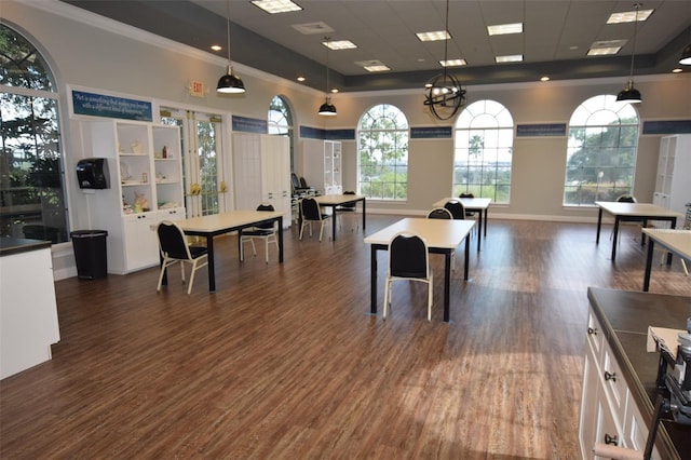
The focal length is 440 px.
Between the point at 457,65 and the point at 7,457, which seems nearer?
the point at 7,457

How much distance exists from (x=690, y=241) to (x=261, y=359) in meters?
4.24

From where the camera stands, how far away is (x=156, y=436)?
253cm

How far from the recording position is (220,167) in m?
8.91

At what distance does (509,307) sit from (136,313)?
13.0 ft

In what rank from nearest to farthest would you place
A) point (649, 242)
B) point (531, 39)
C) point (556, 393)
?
point (556, 393) < point (649, 242) < point (531, 39)

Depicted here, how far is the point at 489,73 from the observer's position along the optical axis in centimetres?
1069

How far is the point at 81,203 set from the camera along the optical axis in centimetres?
605

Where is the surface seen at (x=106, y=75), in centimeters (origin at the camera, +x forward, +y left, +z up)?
(625, 342, 221)

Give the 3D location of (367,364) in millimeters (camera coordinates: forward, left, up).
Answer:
(3418, -173, -1051)

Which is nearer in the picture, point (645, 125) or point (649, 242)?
point (649, 242)

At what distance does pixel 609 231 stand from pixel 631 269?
409 centimetres

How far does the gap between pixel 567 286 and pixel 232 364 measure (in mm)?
4242

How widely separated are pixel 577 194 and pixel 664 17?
5174 millimetres

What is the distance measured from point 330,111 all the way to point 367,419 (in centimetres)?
765

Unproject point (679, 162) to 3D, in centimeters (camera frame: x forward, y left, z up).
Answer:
(944, -721, 146)

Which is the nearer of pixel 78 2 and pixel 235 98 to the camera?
pixel 78 2

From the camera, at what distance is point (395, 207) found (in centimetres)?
1316

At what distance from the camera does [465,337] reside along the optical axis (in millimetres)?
3949

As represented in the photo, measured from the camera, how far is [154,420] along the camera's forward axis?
106 inches

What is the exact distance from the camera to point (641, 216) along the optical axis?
21.6 ft

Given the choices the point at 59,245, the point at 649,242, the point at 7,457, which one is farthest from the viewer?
the point at 59,245

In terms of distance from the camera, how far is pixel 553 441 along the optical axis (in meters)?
2.47
